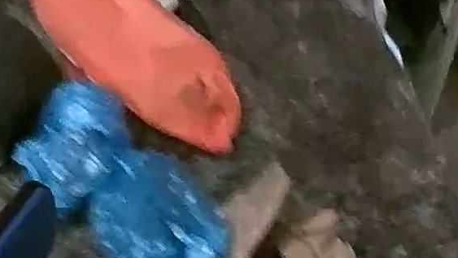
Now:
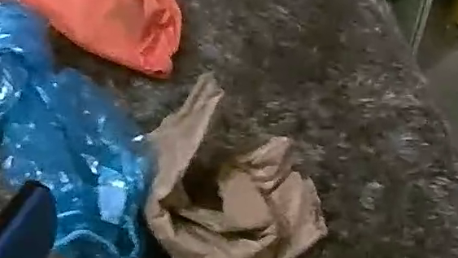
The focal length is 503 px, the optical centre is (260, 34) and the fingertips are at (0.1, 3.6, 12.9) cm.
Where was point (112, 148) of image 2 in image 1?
[199, 221]
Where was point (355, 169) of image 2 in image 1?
[385, 237]
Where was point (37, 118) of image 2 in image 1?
[125, 192]
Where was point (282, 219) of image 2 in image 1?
out of view
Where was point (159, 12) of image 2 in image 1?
[219, 97]
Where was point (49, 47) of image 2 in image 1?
[126, 126]
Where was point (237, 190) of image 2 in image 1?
[297, 254]
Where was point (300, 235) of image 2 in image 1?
out of view
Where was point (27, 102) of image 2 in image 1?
[115, 177]
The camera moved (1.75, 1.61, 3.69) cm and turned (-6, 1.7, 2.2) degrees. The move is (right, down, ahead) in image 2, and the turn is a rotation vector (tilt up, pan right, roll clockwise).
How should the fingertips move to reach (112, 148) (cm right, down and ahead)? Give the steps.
Same point in image 1: (199, 221)
Lens distortion: significant, but it mostly cancels in the depth
Without the rotation = (199, 221) rotated by (6, -1.7, -2.2) degrees = (192, 166)
Shift in x = 192 - 112 = 80 px
Pixels from centre = 192 - 260 = -68 px
Depth = (focal length × move right - pixels from centre × move ahead) / shift = (503 × 1.75 - (-68) × 3.69) / 80 = (880.25 - (-250.92)) / 80 = 1131.17 / 80 = 14.1 cm
Right of the camera ≈ -4.4 cm
Down from the camera ≈ 3.4 cm
From the fingertips = (right, down, depth) - fingertips = (-4.4, 3.4, 14.1) - (0.1, 3.6, 12.9) = (-4.5, -0.2, 1.2) cm
Between the fingers? maybe
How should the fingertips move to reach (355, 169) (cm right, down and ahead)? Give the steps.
Same point in image 1: (385, 237)
Lens distortion: too large to triangulate
Depth ≈ 18.1 cm
Right of the camera ≈ 3.5 cm
Down from the camera ≈ 5.1 cm
From the fingertips = (right, down, depth) - fingertips = (3.5, 5.1, 18.1) - (0.1, 3.6, 12.9) = (3.4, 1.5, 5.2) cm
Between the fingers? no
